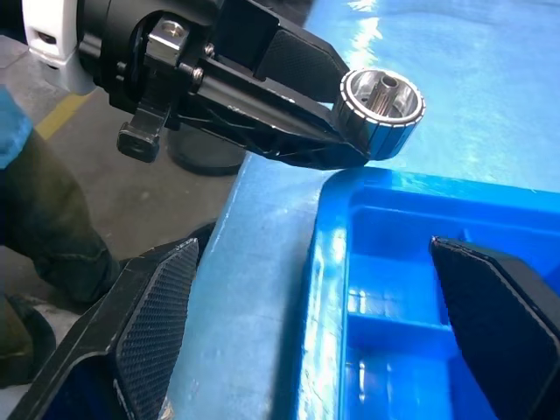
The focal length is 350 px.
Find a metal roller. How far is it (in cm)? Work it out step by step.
Position in the image: (380, 107)
Edges: (339, 86), (410, 133)
Size in the image = sqrt((410 - 339)^2 + (133 - 86)^2) = 85 px
True size: about 3.1 cm
Distance from the camera = focal length * true size / size in the image = 350 * 3.1 / 85 = 12.8 cm
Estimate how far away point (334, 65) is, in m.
0.16
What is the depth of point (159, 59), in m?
0.11
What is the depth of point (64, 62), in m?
0.12
